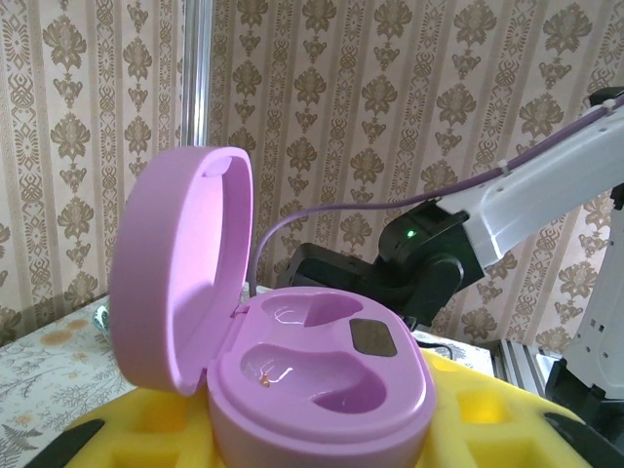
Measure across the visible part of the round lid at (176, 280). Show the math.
Real size ~ 3.8 cm
Endpoints: (158, 389), (199, 147)
Size in pixels = sqrt((199 - 158)**2 + (389 - 147)**2) = 245 px
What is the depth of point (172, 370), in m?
0.055
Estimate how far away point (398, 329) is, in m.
0.080
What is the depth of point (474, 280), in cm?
31.0
